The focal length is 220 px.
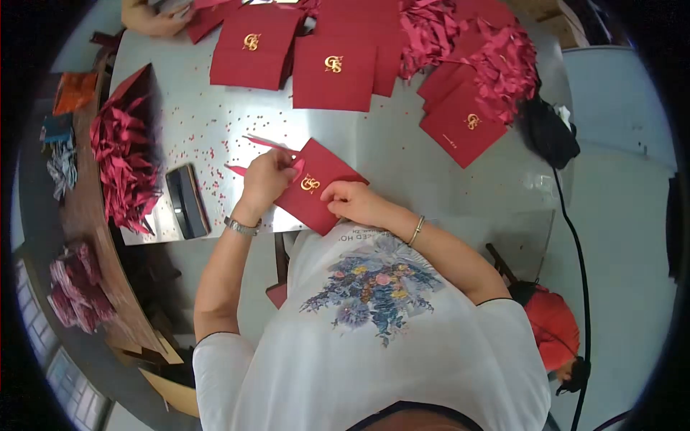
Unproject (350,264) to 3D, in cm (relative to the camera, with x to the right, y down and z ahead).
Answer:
(0.2, 5.2, 30.8)

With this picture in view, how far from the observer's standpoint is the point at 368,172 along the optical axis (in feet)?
3.18

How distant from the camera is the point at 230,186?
391 mm

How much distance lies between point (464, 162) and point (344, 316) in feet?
1.30

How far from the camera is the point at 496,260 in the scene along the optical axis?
4.304ft

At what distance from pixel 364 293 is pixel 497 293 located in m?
0.21

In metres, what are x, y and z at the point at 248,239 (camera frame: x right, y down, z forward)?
(-0.152, 0.019, 0.311)

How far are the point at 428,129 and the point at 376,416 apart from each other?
45.8cm

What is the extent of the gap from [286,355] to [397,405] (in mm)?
116

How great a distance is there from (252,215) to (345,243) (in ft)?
0.50

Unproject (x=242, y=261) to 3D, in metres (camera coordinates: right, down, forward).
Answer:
(-0.161, 0.053, 0.306)

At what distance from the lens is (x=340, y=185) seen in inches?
14.72

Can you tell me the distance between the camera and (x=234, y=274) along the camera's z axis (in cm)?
28.8

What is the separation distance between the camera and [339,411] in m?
0.14

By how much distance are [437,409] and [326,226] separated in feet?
1.16

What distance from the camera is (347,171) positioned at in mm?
401

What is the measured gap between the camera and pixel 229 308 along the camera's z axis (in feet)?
0.90

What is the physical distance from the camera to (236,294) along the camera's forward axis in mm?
299
